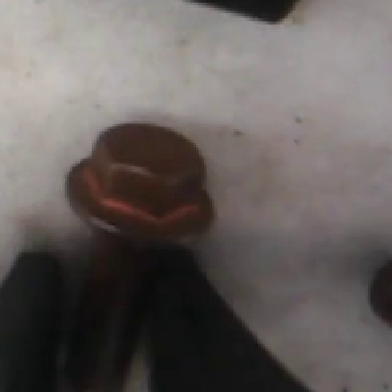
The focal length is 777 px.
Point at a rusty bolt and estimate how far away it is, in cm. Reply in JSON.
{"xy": [137, 180], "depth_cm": 10.2}
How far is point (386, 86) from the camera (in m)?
0.11
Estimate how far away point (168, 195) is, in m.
0.10
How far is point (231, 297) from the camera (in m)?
0.12
